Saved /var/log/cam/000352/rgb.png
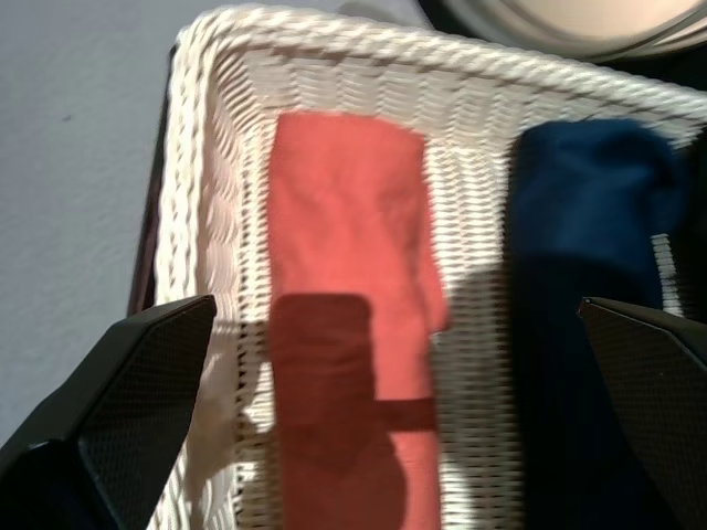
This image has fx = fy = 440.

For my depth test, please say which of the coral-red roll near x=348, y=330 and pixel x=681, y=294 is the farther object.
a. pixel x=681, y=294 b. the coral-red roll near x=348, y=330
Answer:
a
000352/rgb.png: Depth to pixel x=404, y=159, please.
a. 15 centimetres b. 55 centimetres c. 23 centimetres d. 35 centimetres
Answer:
c
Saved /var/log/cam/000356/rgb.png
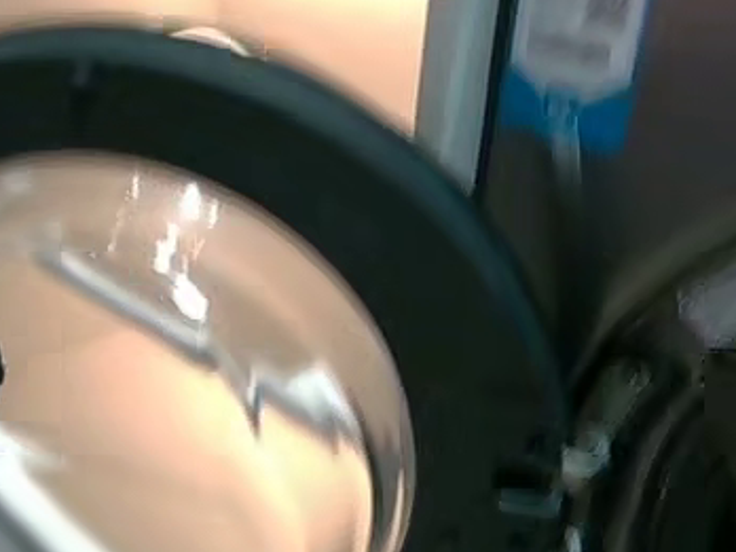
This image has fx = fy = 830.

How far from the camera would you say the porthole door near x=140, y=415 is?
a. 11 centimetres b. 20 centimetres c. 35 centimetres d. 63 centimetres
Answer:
c
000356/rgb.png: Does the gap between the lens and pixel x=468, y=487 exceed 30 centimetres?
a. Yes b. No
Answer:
a
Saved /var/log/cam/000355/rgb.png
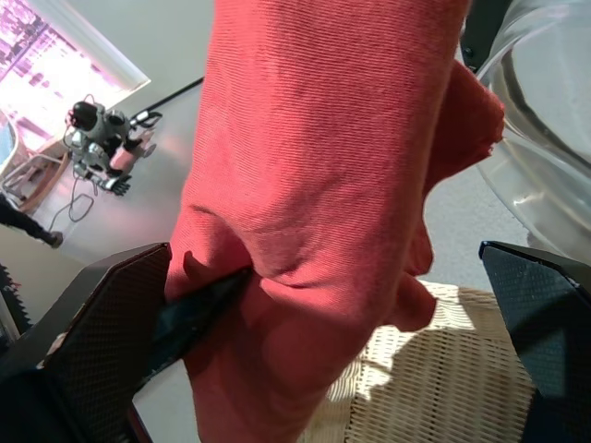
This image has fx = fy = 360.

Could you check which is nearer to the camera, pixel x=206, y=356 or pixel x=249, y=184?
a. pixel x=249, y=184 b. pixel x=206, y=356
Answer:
a
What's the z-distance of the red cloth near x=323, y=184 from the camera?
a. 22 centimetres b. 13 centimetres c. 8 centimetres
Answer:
c
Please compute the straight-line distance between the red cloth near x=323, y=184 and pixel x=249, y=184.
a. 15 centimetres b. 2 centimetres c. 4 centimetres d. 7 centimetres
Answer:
b
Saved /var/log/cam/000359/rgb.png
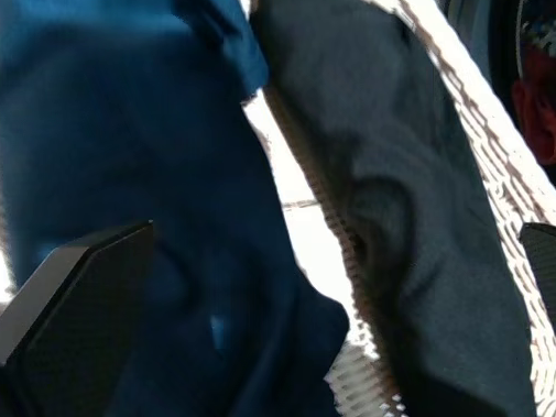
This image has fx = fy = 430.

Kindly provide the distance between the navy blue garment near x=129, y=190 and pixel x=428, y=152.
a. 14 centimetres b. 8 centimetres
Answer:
a
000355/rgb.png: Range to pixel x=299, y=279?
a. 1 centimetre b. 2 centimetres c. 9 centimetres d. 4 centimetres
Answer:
c
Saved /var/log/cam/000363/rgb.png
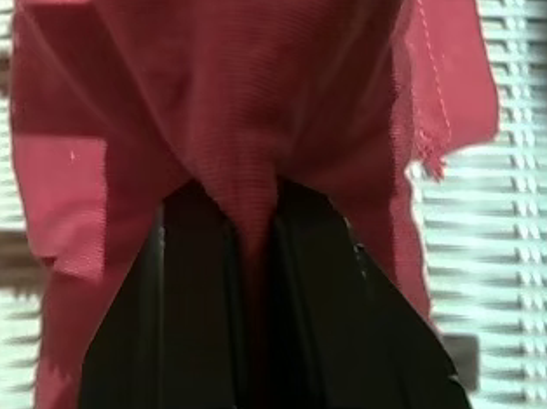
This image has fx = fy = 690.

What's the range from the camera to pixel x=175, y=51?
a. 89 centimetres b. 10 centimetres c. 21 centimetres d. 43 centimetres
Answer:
b
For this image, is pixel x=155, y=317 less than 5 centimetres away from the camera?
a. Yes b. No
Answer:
b
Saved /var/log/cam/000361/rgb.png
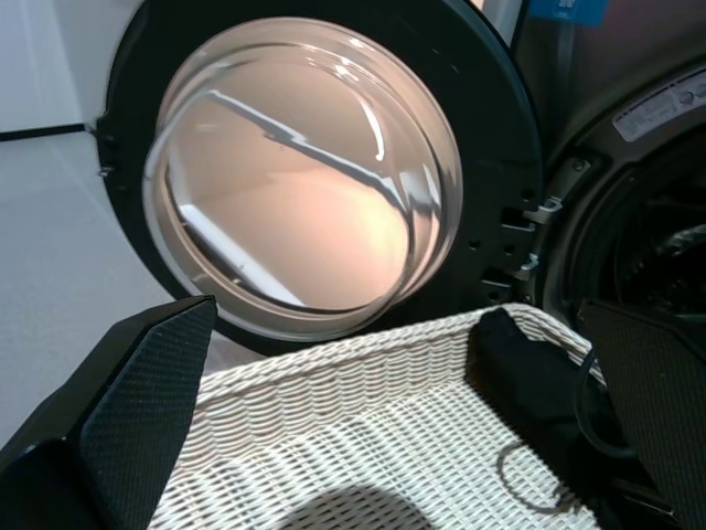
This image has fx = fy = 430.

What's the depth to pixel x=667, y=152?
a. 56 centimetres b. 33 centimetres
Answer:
b
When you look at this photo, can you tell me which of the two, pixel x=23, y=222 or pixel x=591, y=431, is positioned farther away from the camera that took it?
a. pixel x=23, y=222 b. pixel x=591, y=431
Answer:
a
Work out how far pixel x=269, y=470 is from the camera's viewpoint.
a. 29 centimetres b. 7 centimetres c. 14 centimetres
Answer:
a
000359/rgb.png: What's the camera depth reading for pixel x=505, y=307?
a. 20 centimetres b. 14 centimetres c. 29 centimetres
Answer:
a
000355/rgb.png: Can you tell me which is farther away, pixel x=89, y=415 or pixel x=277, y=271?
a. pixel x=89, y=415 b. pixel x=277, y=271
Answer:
b
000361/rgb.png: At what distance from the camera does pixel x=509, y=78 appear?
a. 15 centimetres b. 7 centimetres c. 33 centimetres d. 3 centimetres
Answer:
c
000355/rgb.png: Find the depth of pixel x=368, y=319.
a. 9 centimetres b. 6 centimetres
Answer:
a
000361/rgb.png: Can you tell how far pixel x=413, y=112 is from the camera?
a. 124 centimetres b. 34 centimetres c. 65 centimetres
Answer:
b
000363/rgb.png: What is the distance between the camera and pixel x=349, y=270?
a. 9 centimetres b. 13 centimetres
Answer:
a
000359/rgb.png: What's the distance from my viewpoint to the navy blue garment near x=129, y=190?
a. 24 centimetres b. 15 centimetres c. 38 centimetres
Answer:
b
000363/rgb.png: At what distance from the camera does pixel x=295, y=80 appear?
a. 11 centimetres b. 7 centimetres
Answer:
a
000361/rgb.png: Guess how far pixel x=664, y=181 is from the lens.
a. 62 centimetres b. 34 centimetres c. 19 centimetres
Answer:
b
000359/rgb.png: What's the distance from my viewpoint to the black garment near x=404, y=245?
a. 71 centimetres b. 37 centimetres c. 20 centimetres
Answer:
c
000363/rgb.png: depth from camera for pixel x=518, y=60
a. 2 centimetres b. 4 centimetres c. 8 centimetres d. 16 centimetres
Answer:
d
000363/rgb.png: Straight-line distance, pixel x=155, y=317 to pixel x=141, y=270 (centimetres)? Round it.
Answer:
1 centimetre
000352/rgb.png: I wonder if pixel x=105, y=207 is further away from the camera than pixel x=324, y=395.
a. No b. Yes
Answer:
b
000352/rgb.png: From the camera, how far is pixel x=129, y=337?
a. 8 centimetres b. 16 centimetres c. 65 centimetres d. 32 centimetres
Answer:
a
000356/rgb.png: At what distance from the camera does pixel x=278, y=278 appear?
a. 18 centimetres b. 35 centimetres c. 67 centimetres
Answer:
b
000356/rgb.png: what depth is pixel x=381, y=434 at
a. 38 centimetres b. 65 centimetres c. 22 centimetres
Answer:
a
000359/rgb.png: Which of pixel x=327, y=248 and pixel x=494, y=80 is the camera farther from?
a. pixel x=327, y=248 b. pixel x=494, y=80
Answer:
b
